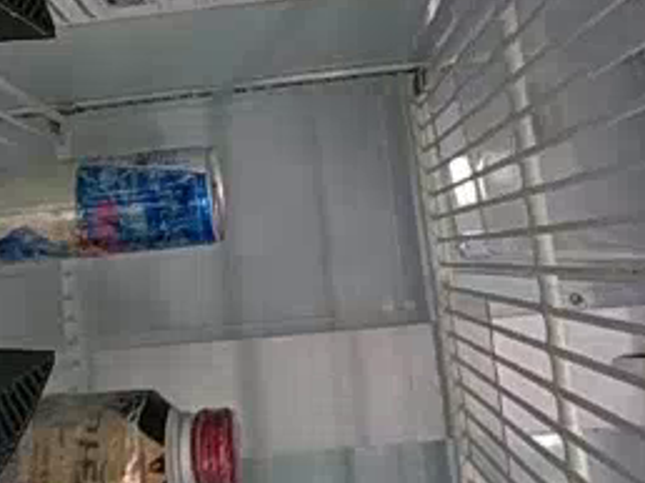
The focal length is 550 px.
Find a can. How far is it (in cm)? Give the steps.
Pixel: (138, 201)
Endpoints: (89, 157), (99, 257)
Apparent size = sqrt((99 - 89)^2 + (257 - 157)^2) = 100 px
True size: about 5.2 cm
Distance from the camera = focal length * true size / apparent size = 550 * 5.2 / 100 = 28.6 cm
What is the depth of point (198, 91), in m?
0.413
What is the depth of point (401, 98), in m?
0.427
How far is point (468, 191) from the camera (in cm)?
35.1
